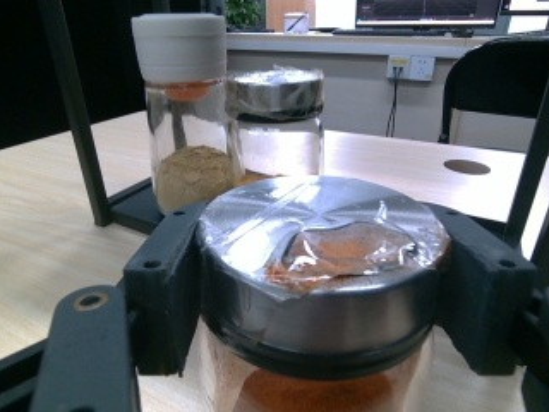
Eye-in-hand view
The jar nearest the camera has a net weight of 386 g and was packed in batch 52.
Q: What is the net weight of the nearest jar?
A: 386 g
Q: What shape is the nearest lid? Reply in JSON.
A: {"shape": "round"}
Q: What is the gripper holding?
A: The gripper is holding a clear jar with a silver metal lid and reddish-brown powder inside.
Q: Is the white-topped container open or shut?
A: The white-topped container is shut.
Q: Judging from the image, how far is the spot at pixel 534,213 from the spice jar at pixel 319,284 in metres? Number only.
A: 0.390
Q: Compute the depth of the spice jar at pixel 319,284 in camera coordinates. Give it in metres. Number only.
A: 0.066
